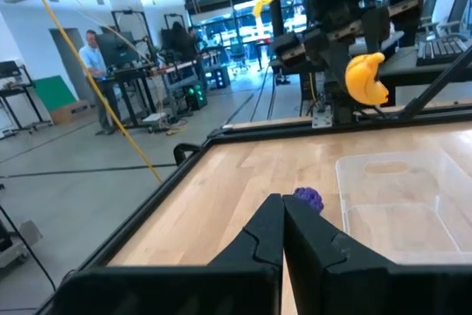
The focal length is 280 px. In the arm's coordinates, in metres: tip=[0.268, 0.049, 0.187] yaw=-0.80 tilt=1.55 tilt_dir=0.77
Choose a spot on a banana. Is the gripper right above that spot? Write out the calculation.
Banana: at (367, 90)
Where the gripper would land: below the image
Error right in the image ≈ 0.111 m
Error up in the image ≈ 0.222 m
Image right, in the arm's axes = (cos(yaw), sin(yaw)) = (cos(-0.80), sin(-0.80)) = (0.697, -0.717)
Image up, in the arm's axes = (-sin(yaw), cos(yaw)) = (0.717, 0.697)
Move = error right · image right + error up · image up = 0.111 · (0.697, -0.717) + 0.222 · (0.717, 0.697) = (0.237, 0.075) m
New position = tip + move = (0.268, 0.049) + (0.237, 0.075) = (0.505, 0.124) m
Distance to move = √(0.237² + 0.075²) = 0.249 m
Lined up (within 0.02 m)? 0.249 ≥ 0.02, so no
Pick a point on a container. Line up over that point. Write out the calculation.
Container: at (419, 213)
Where the gripper would land: below the image
Error right in the image ≈ 0.178 m
Error up in the image ≈ 0.232 m
Image right, in the arm's axes = (cos(yaw), sin(yaw)) = (cos(-0.80), sin(-0.80)) = (0.697, -0.717)
Image up, in the arm's axes = (-sin(yaw), cos(yaw)) = (0.717, 0.697)
Move = error right · image right + error up · image up = 0.178 · (0.697, -0.717) + 0.232 · (0.717, 0.697) = (0.290, 0.034) m
New position = tip + move = (0.268, 0.049) + (0.290, 0.034) = (0.558, 0.083) m
Distance to move = √(0.290² + 0.034²) = 0.292 m
Lined up to begin with (within 0.02 m)? 0.292 ≥ 0.02, so no
